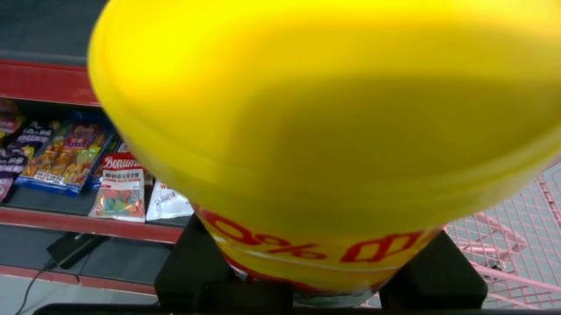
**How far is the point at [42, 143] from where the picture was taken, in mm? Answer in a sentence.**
The camera is separated from the point at [42, 143] by 739 mm.

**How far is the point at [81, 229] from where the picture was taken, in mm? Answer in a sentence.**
The camera is separated from the point at [81, 229] by 668 mm.

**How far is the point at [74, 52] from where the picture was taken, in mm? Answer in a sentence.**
The camera is separated from the point at [74, 52] by 309 mm.

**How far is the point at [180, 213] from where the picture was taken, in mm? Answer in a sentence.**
The camera is separated from the point at [180, 213] by 635 mm.

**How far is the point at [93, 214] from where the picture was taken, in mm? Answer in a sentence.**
The camera is separated from the point at [93, 214] by 643 mm.

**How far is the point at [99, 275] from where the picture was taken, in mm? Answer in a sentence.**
The camera is separated from the point at [99, 275] by 951 mm.

